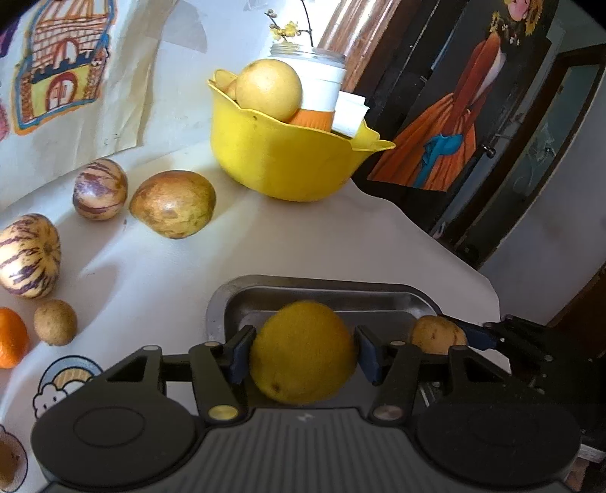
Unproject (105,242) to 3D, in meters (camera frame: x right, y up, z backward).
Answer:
(-0.151, 0.016, -0.173)

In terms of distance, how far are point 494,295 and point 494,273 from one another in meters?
1.110

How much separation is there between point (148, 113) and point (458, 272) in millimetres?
439

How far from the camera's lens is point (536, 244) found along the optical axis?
3.183 feet

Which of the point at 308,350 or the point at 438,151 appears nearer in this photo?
the point at 308,350

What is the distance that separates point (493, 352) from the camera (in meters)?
0.268

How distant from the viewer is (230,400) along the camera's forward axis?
63 millimetres

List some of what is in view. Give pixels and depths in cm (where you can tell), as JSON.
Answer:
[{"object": "small brown fruit", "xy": [55, 321]}, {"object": "orange dress", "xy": [447, 125], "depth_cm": 72.0}, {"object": "white jar", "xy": [322, 87], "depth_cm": 23.0}, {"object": "smaller purple-striped fruit", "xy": [99, 189], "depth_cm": 16.1}, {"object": "big yellow fruit", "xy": [303, 364], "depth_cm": 10.7}, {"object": "pale counter", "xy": [303, 235], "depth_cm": 27.4}]

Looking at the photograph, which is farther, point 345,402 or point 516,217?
point 516,217

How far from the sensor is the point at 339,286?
0.722ft

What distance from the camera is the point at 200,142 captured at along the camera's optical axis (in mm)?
326

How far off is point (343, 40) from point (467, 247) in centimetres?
211.0

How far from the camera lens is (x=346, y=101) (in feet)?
0.979

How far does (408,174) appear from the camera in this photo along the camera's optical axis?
2.694 ft

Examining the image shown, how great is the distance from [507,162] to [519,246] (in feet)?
3.269

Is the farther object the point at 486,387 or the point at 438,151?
the point at 438,151

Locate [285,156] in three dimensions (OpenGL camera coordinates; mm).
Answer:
(-18, 94, -233)

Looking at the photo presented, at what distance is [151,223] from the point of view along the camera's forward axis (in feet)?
0.601
